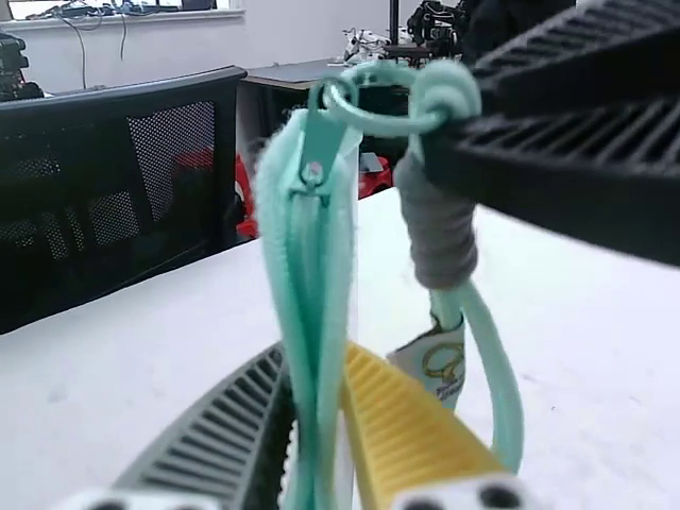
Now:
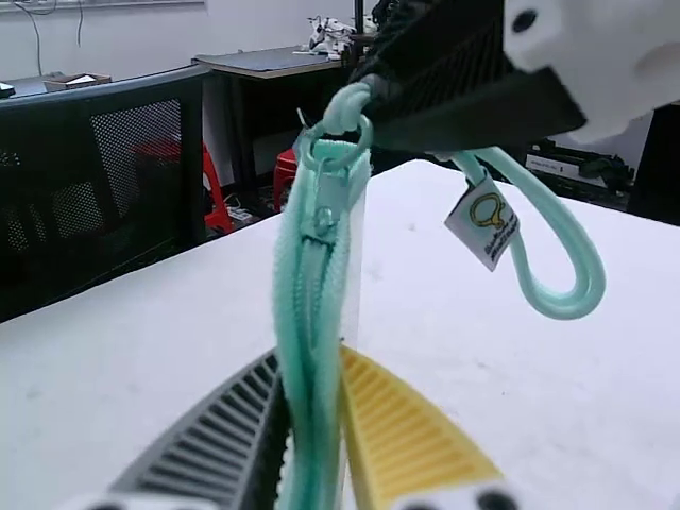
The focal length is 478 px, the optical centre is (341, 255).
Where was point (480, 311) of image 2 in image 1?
[523, 321]
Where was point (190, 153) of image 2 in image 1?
[222, 159]
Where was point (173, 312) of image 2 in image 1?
[201, 316]
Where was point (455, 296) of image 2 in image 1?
[495, 305]
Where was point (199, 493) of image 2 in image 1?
on the gripper
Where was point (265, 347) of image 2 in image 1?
hidden
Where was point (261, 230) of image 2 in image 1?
hidden
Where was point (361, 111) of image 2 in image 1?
moved
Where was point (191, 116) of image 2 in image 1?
[225, 121]
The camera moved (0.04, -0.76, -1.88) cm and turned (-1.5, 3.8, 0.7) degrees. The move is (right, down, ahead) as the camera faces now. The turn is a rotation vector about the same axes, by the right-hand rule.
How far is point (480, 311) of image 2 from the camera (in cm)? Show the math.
Match in image 1: (523, 321)
Lens distortion: small
Without the rotation = (523, 321) rotated by (1.5, -3.8, -0.7) degrees = (488, 305)
Disparity in x = 488 − 480 = 8 px, too small to triangulate
Depth ≈ 44.4 cm
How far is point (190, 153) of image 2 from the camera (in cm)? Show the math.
Match in image 1: (222, 159)
Lens distortion: small
Without the rotation = (222, 159) rotated by (1.5, -3.8, -0.7) degrees = (186, 146)
Disparity in y = 146 − 153 = -7 px, too small to triangulate
Depth ≈ 69.3 cm
